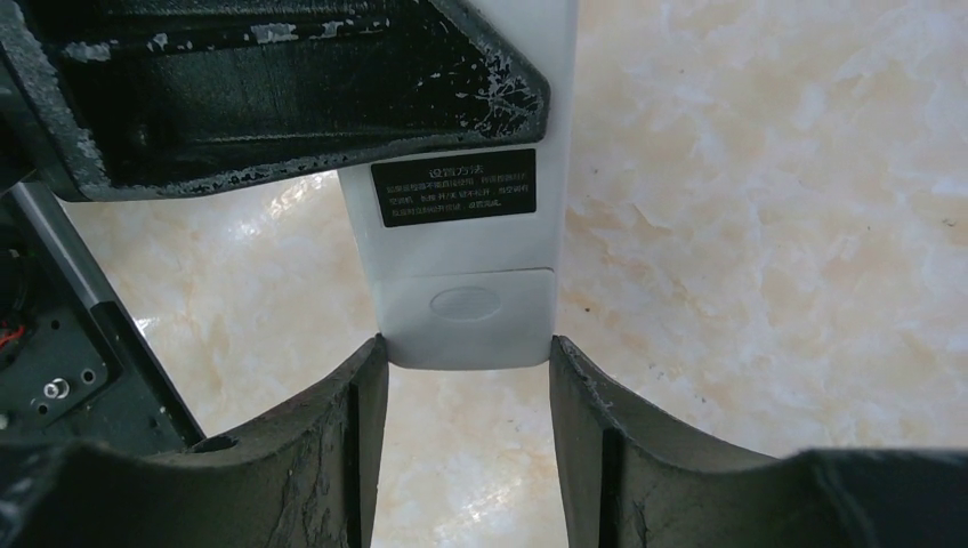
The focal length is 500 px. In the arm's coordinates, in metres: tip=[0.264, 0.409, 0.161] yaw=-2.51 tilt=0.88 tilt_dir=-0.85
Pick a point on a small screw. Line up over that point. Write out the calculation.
Small screw: at (55, 388)
Going straight down, the gripper lands at: (471, 345)
Offset right in the image ≈ -0.290 m
Offset up in the image ≈ -0.052 m
Image right, in the arm's axes = (cos(yaw), sin(yaw)) = (cos(-2.51), sin(-2.51)) = (-0.807, -0.590)
Image up, in the arm's axes = (-sin(yaw), cos(yaw)) = (0.590, -0.807)
Move = offset right * image right + offset up * image up = -0.290 * (-0.807, -0.590) + (-0.052) * (0.590, -0.807) = (0.203, 0.213) m
Goal = tip + move = (0.264, 0.409) + (0.203, 0.213) = (0.467, 0.622) m
Length of the move = sqrt(0.203^2 + 0.213^2) = 0.294 m
Already lined up (within 0.02 m)? 0.294 >= 0.02, so no
